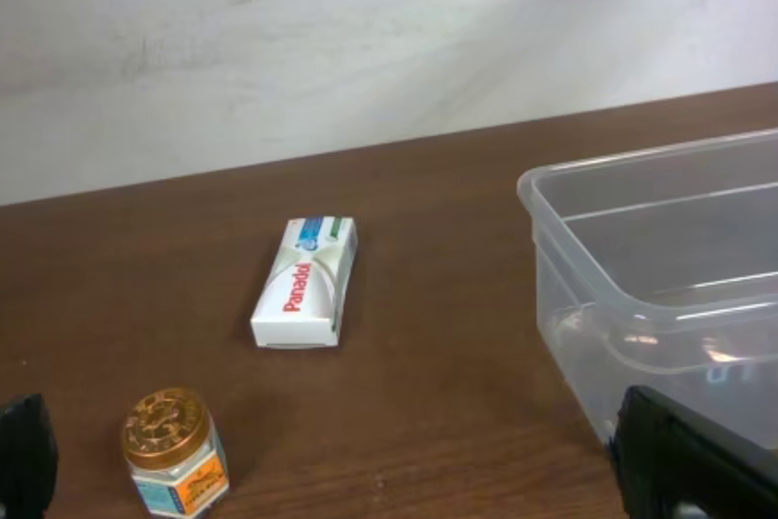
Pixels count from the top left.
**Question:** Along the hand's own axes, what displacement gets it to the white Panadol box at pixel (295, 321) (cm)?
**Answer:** left 2.6 centimetres, then down 13.9 centimetres, then forward 21.5 centimetres

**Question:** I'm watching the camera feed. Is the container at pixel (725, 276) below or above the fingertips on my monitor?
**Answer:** above

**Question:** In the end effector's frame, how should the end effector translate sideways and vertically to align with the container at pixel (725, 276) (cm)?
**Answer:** right 23.4 centimetres, then down 11.5 centimetres

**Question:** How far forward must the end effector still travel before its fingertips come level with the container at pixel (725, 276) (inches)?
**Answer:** roughly 9.0 inches

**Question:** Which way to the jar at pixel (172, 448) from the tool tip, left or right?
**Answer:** left

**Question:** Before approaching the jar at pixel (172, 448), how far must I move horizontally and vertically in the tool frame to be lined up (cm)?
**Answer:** left 7.1 centimetres, then down 12.6 centimetres

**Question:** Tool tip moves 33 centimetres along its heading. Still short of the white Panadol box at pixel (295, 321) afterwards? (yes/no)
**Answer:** no

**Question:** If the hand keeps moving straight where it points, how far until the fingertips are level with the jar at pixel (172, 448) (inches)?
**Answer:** roughly 4.2 inches

